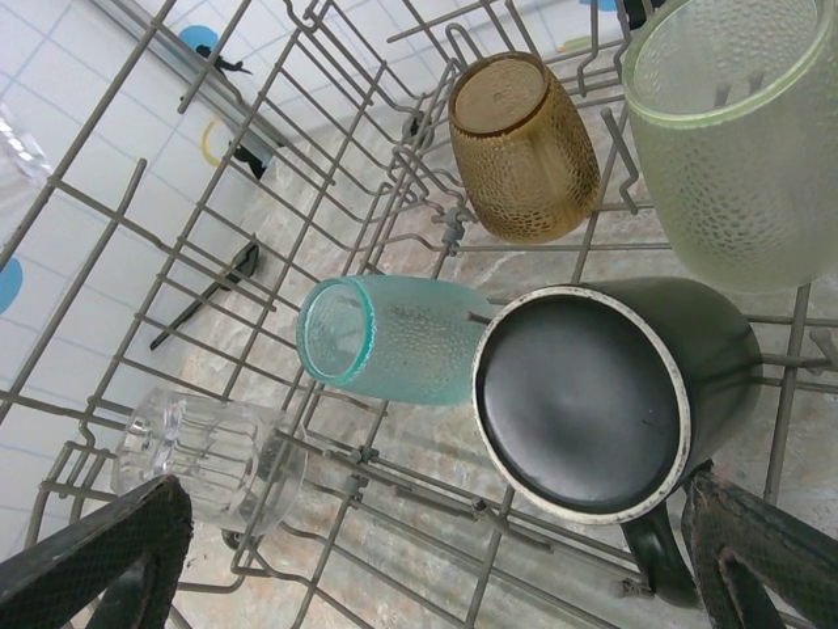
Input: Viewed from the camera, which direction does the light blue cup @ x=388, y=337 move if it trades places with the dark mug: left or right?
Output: Right.
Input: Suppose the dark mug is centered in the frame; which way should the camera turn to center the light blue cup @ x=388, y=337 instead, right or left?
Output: Left.
